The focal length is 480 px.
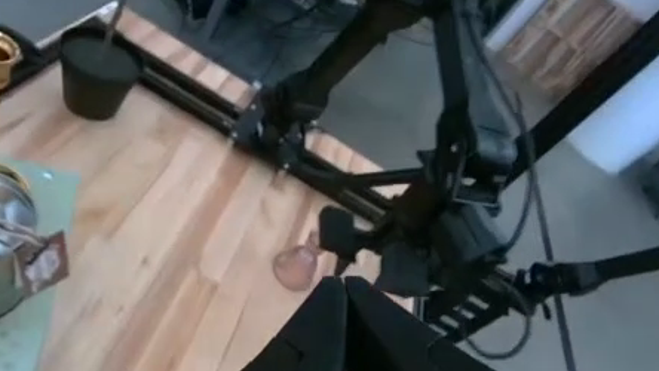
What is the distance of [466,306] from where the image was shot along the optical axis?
1.01 m

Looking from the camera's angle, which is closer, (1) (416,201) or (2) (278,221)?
(1) (416,201)

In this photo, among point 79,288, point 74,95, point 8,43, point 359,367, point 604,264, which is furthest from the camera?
point 604,264

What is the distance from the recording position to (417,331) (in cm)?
7.7

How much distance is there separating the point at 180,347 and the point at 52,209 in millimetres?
235

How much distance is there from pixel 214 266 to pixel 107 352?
0.20 metres

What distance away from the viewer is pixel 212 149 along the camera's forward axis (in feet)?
2.85

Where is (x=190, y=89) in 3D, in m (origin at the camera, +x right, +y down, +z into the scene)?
(-0.254, -0.174, 0.876)

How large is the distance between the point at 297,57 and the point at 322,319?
272.4cm

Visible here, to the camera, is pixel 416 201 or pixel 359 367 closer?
pixel 359 367

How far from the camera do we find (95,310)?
0.55 m

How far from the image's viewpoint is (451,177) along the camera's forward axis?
20.83 inches

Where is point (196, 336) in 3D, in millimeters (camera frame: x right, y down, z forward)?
(-170, 192, 594)

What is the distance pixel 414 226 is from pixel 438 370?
1.694ft

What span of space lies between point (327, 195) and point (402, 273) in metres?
0.39

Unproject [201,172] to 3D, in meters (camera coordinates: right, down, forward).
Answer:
(-0.219, -0.021, 0.809)

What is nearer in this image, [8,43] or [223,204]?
[8,43]

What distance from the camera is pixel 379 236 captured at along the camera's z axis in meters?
0.61

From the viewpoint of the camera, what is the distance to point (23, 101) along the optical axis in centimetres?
70.0

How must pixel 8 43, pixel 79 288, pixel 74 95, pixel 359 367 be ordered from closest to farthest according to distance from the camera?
1. pixel 359 367
2. pixel 8 43
3. pixel 79 288
4. pixel 74 95

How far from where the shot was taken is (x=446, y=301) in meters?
0.94

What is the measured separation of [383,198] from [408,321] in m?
0.90

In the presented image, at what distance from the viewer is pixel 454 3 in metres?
0.59
